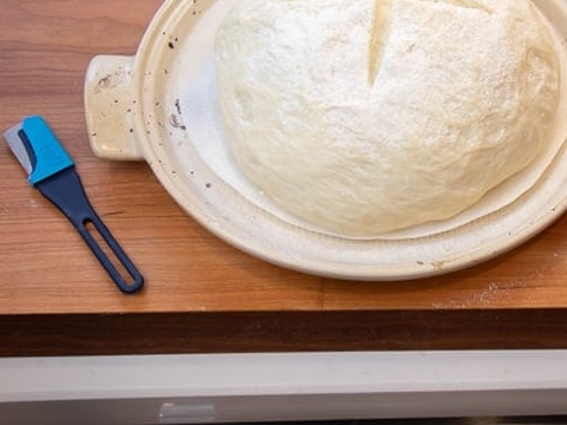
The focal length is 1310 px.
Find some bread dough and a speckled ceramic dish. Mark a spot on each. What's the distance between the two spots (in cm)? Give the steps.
Bread dough: pixel (384, 82), depth ≈ 76.6 cm
Speckled ceramic dish: pixel (218, 198), depth ≈ 80.4 cm
Offset across the image ≈ 12.4 cm
Depth offset = 80.4 - 76.6 = 3.8 cm
Straight-line distance = √(offset across the image² + depth offset²) = √(12.4² + 3.8²) = 13.0 cm
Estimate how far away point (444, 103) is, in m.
0.768
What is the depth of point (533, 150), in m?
0.808
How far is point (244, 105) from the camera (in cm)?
80.0
